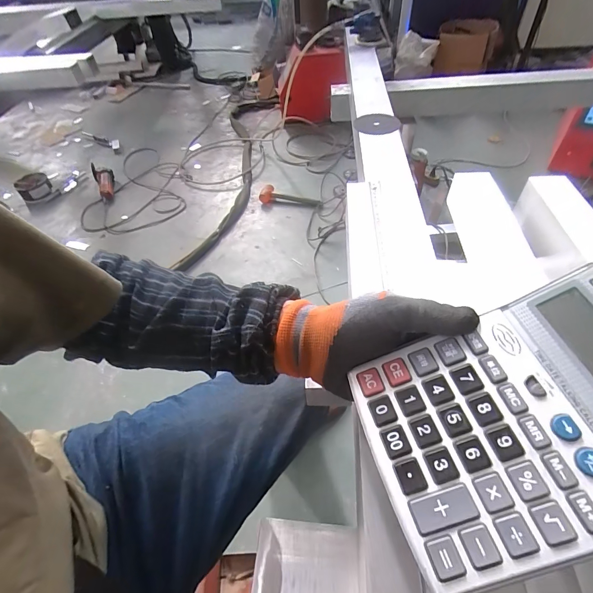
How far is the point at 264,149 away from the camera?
1.78 metres

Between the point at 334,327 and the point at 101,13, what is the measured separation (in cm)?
228.4

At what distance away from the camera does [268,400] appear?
1.511 feet

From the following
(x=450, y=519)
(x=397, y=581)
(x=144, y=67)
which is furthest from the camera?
(x=144, y=67)

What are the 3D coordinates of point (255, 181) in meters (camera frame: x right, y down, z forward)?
(-0.198, -0.558, 1.678)

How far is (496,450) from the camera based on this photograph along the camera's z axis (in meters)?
0.22

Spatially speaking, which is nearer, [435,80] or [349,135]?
[435,80]

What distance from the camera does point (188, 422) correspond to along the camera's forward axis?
437mm

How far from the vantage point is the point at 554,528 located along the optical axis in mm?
190

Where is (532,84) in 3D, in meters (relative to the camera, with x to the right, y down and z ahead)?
(0.947, -0.850, 1.385)

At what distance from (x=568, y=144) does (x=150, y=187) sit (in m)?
1.97

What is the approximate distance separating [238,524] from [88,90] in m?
2.66

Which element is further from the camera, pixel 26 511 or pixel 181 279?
pixel 181 279

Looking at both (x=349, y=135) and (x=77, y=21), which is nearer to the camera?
(x=77, y=21)

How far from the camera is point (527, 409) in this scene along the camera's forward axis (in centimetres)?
22.2

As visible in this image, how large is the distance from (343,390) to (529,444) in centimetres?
12.7

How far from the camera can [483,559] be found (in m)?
0.19

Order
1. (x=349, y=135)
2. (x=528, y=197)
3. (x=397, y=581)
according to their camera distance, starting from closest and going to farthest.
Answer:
(x=397, y=581)
(x=528, y=197)
(x=349, y=135)

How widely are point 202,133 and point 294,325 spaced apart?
1.95 meters

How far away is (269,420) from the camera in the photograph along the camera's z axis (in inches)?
17.66

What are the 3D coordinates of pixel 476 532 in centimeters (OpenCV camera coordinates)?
(10.4, 13.6, 19.9)

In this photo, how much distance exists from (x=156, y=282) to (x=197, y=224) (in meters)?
1.26

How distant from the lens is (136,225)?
1509mm
